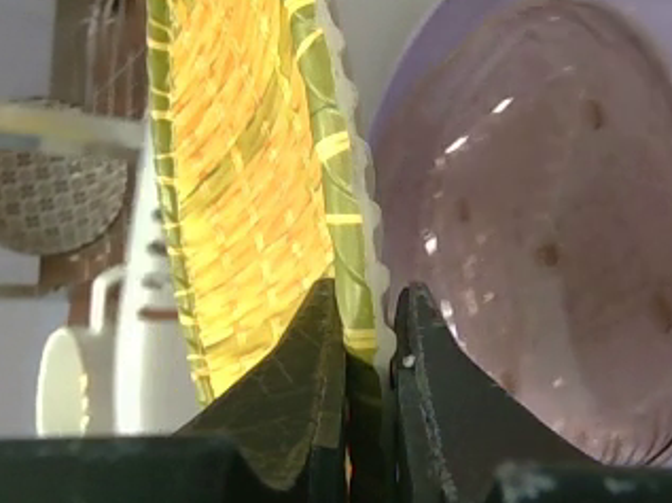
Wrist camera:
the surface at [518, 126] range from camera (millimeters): 261
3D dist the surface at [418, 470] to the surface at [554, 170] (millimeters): 194
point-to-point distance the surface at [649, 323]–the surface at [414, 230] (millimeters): 100
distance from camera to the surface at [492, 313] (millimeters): 273
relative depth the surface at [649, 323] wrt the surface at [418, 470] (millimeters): 149
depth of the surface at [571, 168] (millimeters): 246
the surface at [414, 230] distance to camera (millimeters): 300
